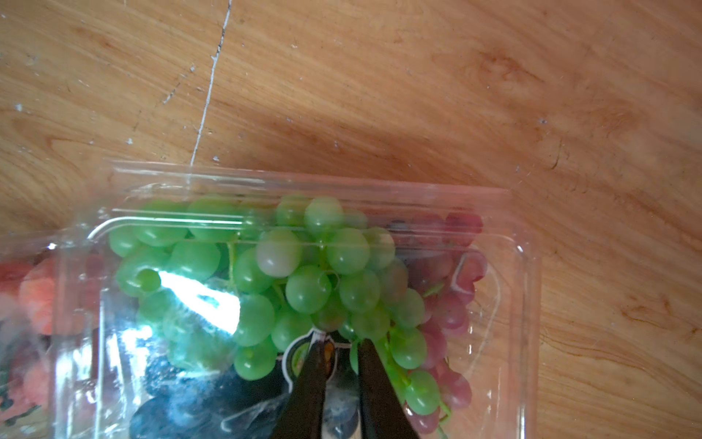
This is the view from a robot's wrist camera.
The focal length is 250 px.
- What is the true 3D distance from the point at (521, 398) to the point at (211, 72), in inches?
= 13.1
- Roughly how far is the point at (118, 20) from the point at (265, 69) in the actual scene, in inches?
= 3.9
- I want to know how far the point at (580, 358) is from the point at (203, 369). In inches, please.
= 11.4
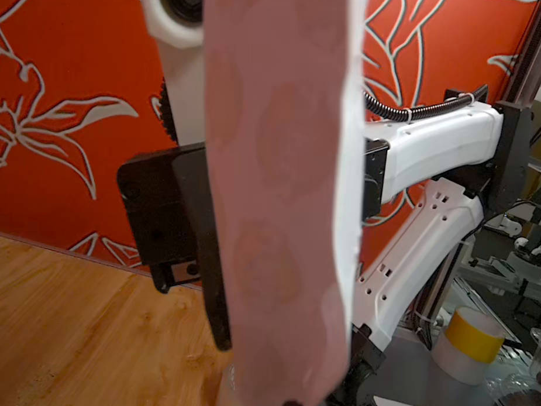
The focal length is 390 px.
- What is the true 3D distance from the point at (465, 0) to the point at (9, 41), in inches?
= 29.9
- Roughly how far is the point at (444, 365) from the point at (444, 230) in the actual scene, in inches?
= 14.4
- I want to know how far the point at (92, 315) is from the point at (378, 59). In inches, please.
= 23.0
